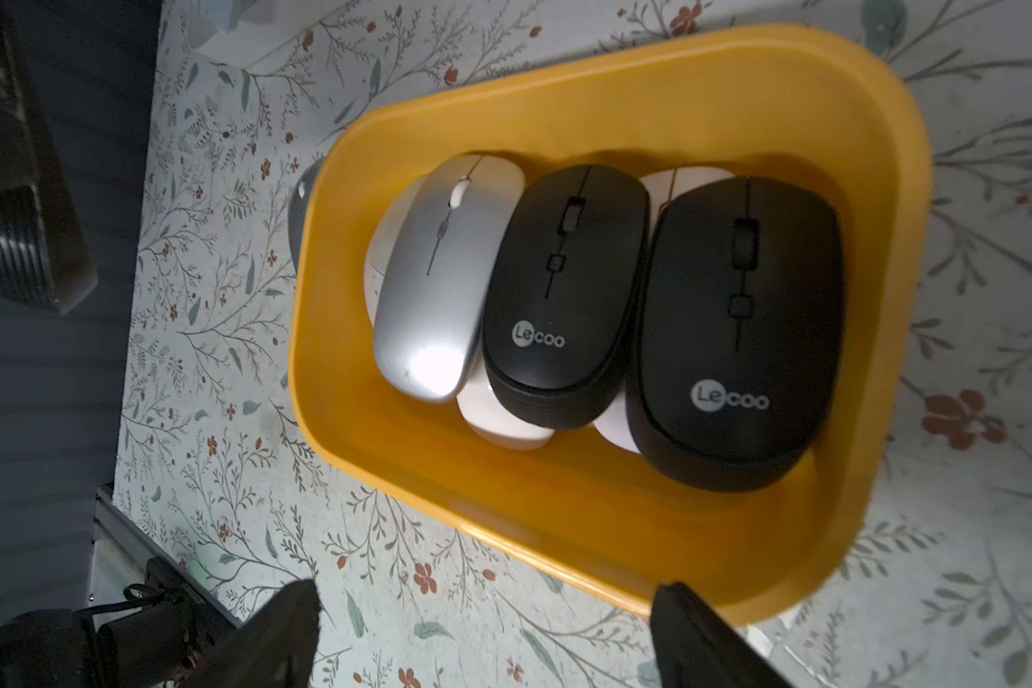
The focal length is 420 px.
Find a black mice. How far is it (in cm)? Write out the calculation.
Position in the image: (563, 291)
Edge pixels: (490, 284), (633, 305)
Apparent size = sqrt((633 - 490)**2 + (305 - 284)**2) = 145 px
True size ~ 5.6 cm
Depth = focal length * true size / apparent size = 420 * 5.6 / 145 = 16.2 cm
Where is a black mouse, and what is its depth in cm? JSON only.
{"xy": [741, 299], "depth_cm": 12.9}
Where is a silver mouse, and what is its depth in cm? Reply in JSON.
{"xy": [455, 224], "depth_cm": 18.0}
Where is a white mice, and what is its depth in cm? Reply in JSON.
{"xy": [670, 182], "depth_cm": 16.4}
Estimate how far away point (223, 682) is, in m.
0.066
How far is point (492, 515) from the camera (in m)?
0.168
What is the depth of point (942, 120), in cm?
14.5
